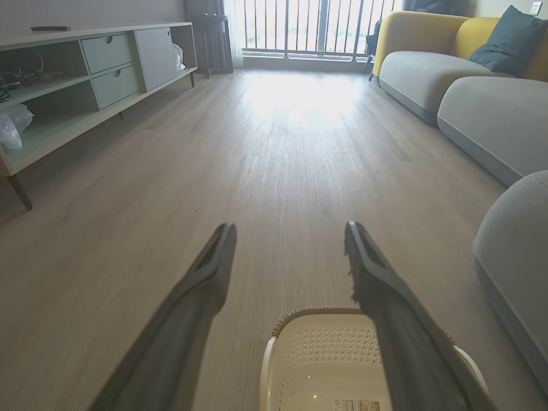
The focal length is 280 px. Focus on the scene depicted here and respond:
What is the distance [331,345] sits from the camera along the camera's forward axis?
51.0cm

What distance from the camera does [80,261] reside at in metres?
0.81

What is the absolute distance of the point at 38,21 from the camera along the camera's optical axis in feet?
4.18

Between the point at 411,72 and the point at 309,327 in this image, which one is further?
the point at 411,72

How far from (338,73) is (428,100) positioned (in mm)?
1684

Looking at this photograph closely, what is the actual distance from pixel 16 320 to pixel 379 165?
4.226 ft

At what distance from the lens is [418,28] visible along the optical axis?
2.21 metres

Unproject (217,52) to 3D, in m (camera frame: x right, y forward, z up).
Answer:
(-0.587, 2.896, 1.583)

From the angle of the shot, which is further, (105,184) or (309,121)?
(309,121)

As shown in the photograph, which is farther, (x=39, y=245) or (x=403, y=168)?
(x=403, y=168)

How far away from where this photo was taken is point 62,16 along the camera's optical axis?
1.40m

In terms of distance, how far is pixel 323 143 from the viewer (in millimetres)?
1451

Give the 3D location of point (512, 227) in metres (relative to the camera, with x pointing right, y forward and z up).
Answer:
(0.473, 0.512, -0.045)

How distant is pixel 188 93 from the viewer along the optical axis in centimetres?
229.7

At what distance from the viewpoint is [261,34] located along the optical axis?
3221mm

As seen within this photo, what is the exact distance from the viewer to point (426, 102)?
1620 mm

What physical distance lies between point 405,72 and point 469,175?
3.650 ft

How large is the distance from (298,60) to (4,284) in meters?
3.24

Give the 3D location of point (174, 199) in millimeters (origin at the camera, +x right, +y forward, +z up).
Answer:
(-357, 1045, 22)

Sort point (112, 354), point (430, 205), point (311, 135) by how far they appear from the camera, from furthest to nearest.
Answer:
point (311, 135), point (430, 205), point (112, 354)

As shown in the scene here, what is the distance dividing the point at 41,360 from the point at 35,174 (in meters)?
0.91

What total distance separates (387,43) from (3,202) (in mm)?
2785

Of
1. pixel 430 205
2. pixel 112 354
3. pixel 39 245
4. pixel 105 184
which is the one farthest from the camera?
pixel 105 184
